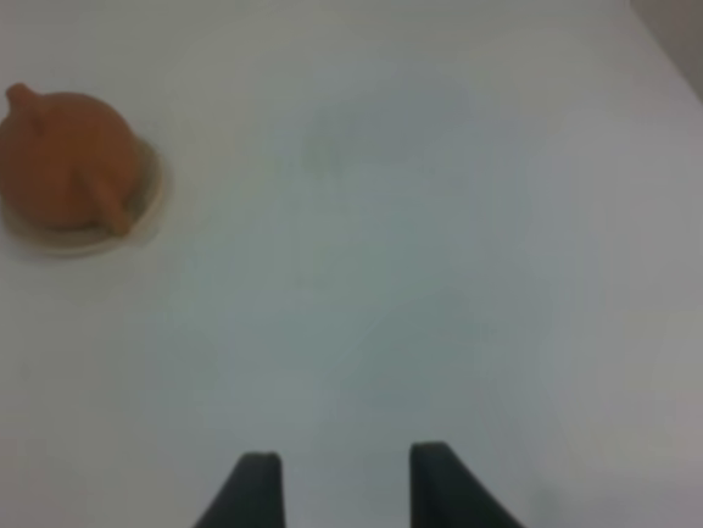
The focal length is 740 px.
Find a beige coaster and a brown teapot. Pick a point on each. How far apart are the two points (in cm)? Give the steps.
Beige coaster: pixel (73, 243), depth ≈ 47.5 cm
Brown teapot: pixel (65, 161), depth ≈ 45.0 cm
Difference across the image ≈ 4.7 cm
Depth difference = 47.5 - 45.0 = 2.5 cm
Straight-line distance = sqrt(difference across the image^2 + depth difference^2) = sqrt(4.7^2 + 2.5^2) = 5.3 cm
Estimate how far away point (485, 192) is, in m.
0.50
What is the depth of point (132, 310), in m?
0.45
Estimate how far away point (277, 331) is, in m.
0.43
